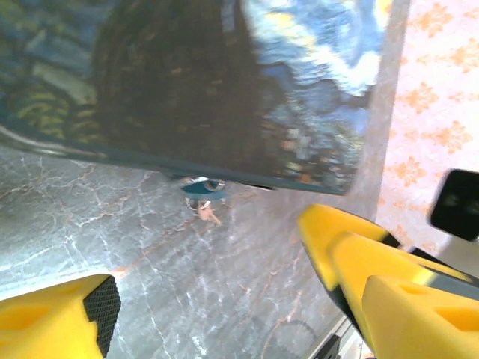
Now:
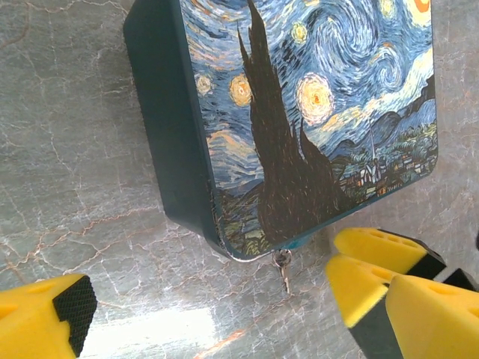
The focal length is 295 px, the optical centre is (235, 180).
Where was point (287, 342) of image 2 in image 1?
[190, 276]
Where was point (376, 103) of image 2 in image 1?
moved
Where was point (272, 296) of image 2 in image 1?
[167, 218]
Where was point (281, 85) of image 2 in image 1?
out of view
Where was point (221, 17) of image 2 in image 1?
out of view
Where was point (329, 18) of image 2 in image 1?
out of view
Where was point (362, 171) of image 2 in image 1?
moved
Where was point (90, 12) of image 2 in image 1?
out of view
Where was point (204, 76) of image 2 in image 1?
out of view
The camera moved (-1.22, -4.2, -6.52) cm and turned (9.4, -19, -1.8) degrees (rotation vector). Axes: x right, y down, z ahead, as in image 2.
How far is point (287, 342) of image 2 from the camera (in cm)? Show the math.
In image 1: (190, 276)
Lens distortion: small
Without the rotation = (190, 276) rotated by (-9.4, 19, 1.8) degrees = (285, 334)
Disparity in y = 334 − 342 = -8 px, too small to triangulate
Depth by eye ≈ 23.7 cm
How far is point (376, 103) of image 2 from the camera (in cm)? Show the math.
In image 1: it moved, so can't triangulate
Depth by eye ≈ 15.8 cm
